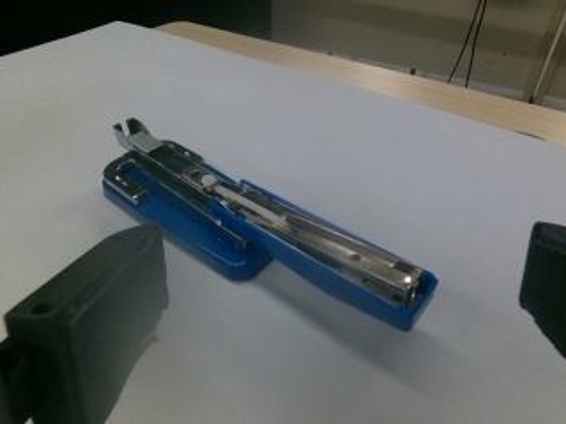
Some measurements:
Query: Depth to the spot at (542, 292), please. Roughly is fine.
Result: approximately 8cm
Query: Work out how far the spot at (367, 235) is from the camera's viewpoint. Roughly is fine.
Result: approximately 21cm
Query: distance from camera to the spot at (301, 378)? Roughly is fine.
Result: approximately 16cm
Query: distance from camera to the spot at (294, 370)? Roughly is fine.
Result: approximately 16cm
